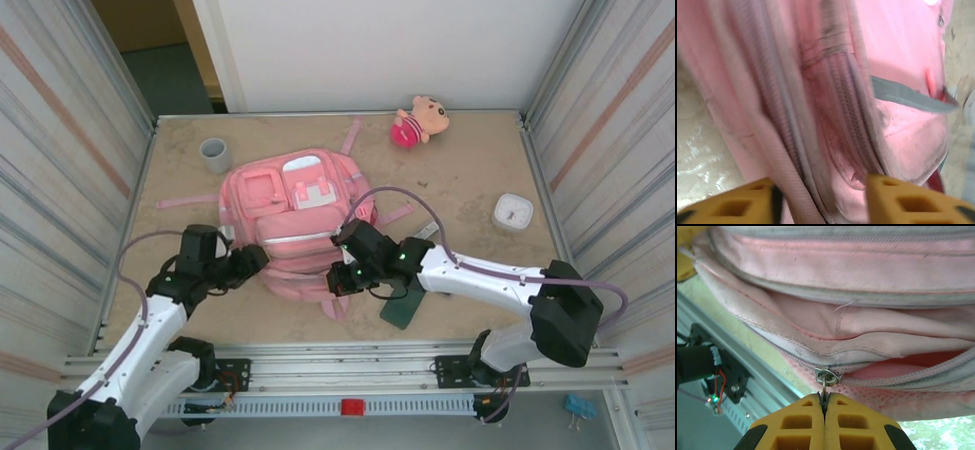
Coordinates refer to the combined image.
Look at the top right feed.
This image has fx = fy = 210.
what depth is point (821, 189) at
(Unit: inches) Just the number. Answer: 3.2
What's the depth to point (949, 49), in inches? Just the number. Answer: 18.1
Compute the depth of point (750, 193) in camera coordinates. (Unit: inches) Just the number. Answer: 2.9
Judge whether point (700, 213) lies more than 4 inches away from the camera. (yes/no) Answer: No
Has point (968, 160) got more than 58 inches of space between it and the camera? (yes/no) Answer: No
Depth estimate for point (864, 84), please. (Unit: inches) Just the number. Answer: 3.2
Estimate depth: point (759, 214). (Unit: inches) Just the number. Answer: 2.5
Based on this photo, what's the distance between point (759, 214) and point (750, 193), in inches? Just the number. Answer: 0.5
